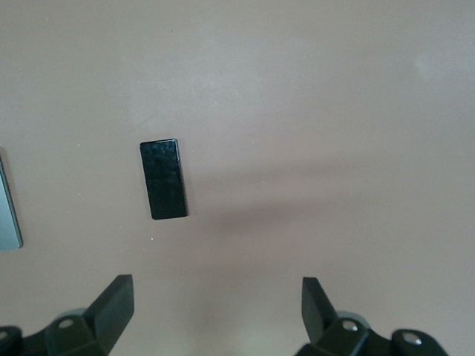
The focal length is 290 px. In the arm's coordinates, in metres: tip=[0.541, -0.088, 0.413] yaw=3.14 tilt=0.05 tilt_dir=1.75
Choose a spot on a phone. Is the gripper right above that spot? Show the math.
Phone: pixel (160, 157)
Spot straight below the gripper: (229, 174)
Error right in the picture ≈ -0.135 m
Error up in the picture ≈ 0.038 m
Picture right, in the arm's axes = (cos(yaw), sin(yaw)) = (cos(3.14), sin(3.14)) = (-1.000, 0.002)
Picture up, in the arm's axes = (-sin(yaw), cos(yaw)) = (-0.002, -1.000)
Move = error right × picture right + error up × picture up = -0.135 × (-1.000, 0.002) + 0.038 × (-0.002, -1.000) = (0.135, -0.038) m
Target = tip + move = (0.541, -0.088) + (0.135, -0.038) = (0.676, -0.126) m
Length of the move = √(0.135² + (-0.038)²) = 0.140 m
Lined up (within 0.02 m)? 0.140 ≥ 0.02, so no
